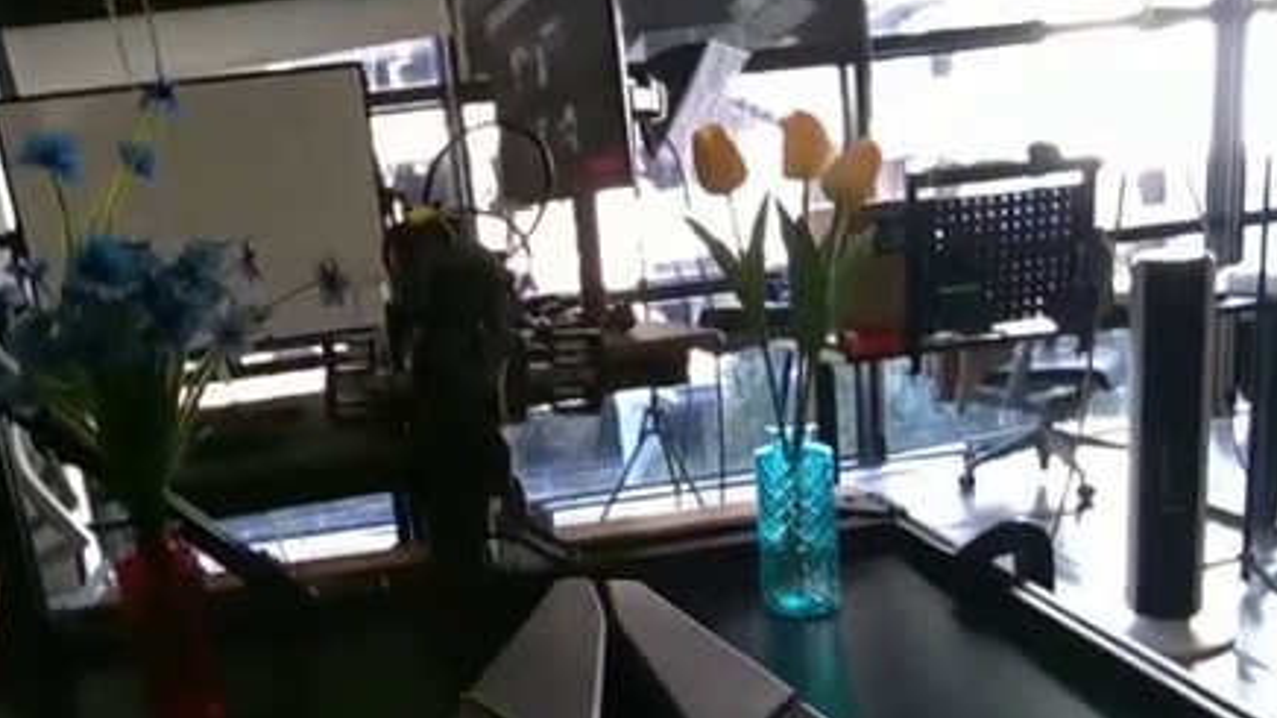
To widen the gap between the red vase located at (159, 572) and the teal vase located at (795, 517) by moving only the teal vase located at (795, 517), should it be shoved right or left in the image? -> Right
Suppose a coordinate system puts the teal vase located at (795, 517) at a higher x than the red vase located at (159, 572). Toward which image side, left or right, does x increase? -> Right
